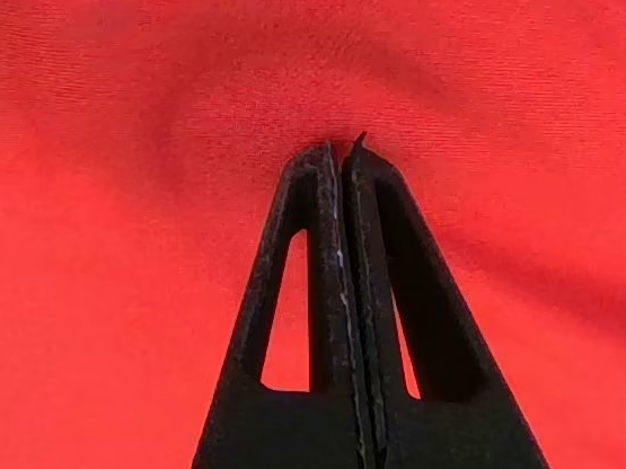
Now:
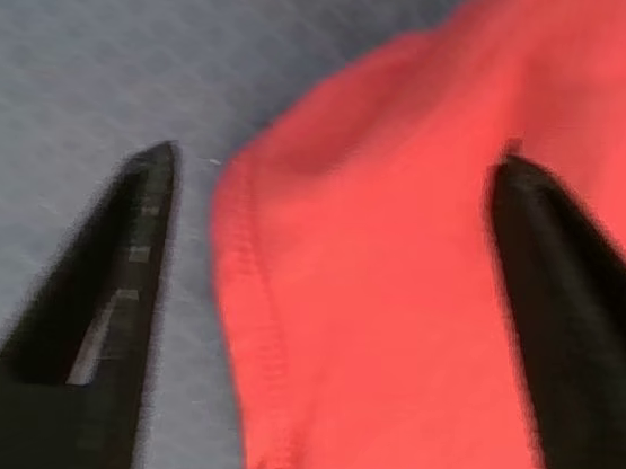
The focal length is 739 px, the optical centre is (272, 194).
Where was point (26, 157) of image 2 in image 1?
out of view
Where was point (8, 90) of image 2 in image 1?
out of view
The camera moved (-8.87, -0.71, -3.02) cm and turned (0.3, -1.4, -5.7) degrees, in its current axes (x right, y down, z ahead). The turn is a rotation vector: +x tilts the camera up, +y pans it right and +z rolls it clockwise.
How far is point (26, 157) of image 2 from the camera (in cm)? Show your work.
Match in image 1: out of view, so can't triangulate
Depth ≈ 18.3 cm
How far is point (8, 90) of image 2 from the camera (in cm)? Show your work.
Match in image 1: out of view, so can't triangulate
Depth ≈ 17.9 cm
